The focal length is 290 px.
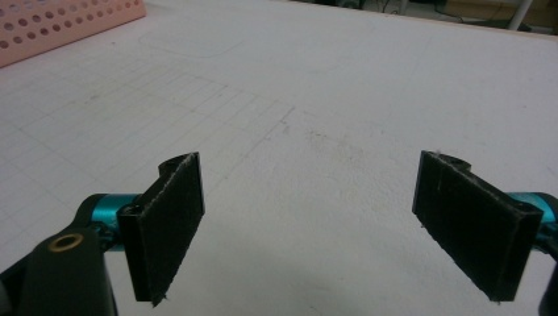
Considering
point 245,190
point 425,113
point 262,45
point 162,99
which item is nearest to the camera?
point 245,190

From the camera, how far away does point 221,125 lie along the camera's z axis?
0.235 metres

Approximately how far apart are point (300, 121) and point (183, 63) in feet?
0.569

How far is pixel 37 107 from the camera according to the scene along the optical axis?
0.272m

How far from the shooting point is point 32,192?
0.634ft

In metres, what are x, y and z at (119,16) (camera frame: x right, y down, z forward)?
(-0.235, -0.210, 0.419)

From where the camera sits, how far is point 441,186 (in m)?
0.087

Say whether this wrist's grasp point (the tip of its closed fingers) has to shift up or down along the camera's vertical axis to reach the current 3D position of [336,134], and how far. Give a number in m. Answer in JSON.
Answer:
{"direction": "up", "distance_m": 0.027}

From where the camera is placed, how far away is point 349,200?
17.7cm

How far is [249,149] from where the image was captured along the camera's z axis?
0.214 m

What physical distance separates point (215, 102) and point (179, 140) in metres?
0.056

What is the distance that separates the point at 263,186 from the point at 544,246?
0.461 feet

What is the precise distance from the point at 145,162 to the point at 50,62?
255 mm

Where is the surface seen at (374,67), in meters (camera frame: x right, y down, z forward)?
(0.099, -0.093, 0.293)

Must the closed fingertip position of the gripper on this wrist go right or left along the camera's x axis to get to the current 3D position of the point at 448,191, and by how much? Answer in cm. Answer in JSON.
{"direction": "right", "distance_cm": 4.1}

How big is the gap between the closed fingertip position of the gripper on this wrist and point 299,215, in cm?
6.4

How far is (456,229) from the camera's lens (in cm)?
8.1

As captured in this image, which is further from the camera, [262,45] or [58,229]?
[262,45]

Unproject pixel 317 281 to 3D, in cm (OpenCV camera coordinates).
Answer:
(2.0, 6.1, 14.2)

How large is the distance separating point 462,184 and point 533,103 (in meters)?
0.243

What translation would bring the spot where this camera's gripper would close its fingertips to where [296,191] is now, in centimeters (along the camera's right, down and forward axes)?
(0.3, 1.3, 7.1)

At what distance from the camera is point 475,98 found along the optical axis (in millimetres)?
251

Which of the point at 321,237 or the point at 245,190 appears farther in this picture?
the point at 245,190

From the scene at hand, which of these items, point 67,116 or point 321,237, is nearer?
point 321,237

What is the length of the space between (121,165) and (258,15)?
327 millimetres

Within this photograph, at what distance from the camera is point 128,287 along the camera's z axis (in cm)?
14.4

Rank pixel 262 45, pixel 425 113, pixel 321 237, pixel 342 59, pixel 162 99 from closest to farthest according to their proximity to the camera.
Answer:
pixel 321 237 < pixel 425 113 < pixel 162 99 < pixel 342 59 < pixel 262 45
